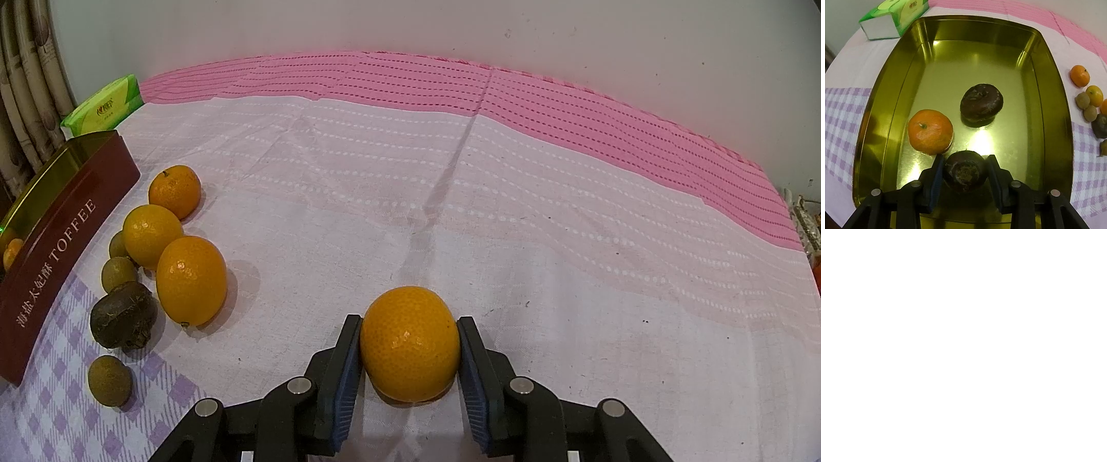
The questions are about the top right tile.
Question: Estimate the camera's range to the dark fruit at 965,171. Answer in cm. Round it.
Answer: Approximately 10 cm

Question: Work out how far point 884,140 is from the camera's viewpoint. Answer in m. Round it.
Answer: Approximately 0.12 m

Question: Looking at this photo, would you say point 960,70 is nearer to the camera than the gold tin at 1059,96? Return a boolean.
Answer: False

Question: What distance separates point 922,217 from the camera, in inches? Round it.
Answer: Approximately 4 in

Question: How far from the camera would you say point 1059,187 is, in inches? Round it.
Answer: Approximately 3 in

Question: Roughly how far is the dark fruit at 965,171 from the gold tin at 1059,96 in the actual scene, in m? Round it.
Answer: Approximately 0.11 m

